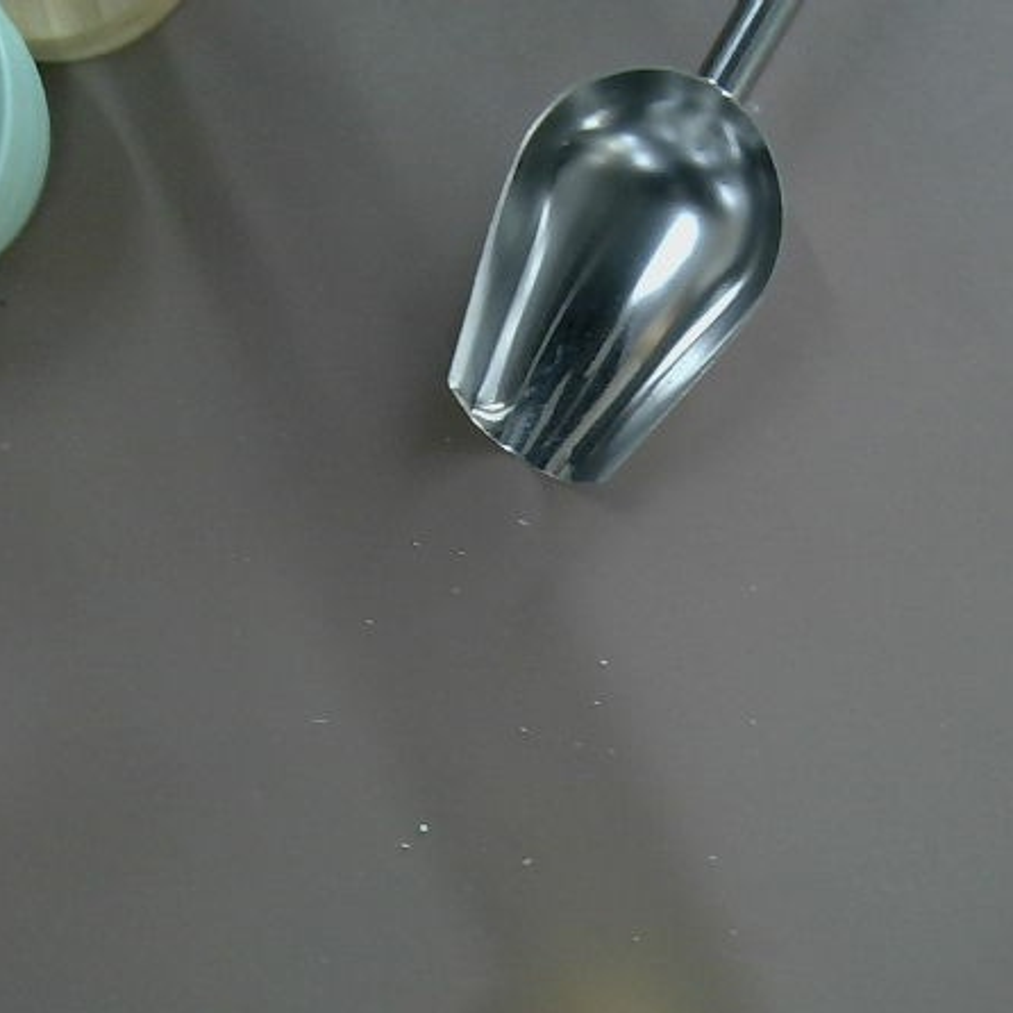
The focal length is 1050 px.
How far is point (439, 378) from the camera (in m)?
0.411
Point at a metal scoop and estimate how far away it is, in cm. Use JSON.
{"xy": [628, 260], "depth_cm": 36.8}
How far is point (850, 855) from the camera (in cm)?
40.4
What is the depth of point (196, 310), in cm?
42.3
